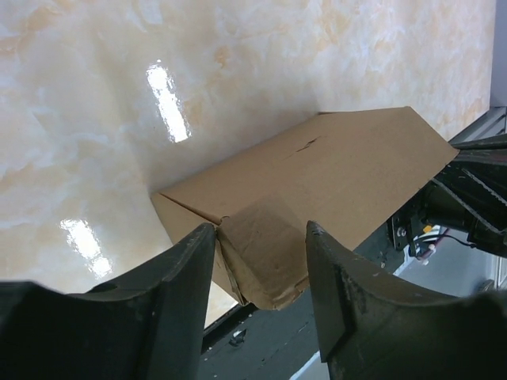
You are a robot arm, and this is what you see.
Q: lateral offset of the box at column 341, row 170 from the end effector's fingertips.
Right by 1.9 inches
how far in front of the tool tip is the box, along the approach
1.8 inches
